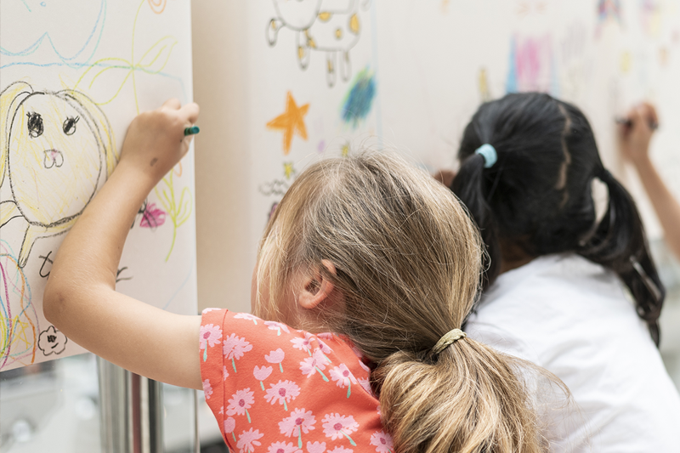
Prompt: How far into the scene is the black marker seen at [630, 123], counting from the camera? (Unit: m)
Response: I'd say 1.184 metres.

